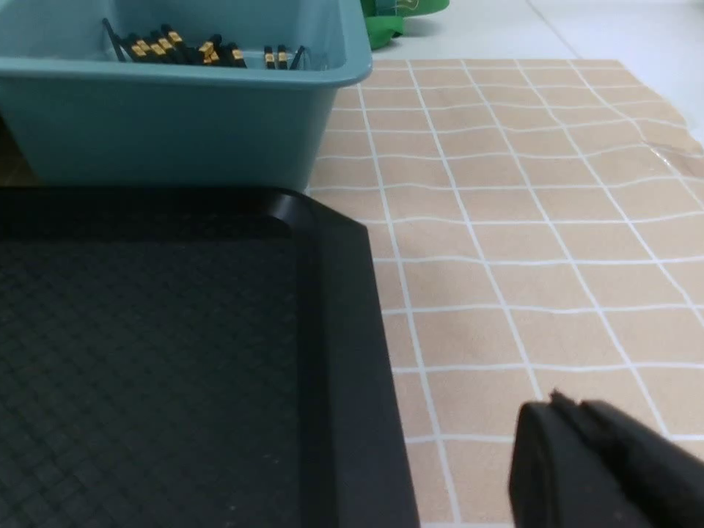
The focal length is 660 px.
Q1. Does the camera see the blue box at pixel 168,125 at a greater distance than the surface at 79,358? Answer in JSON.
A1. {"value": true}

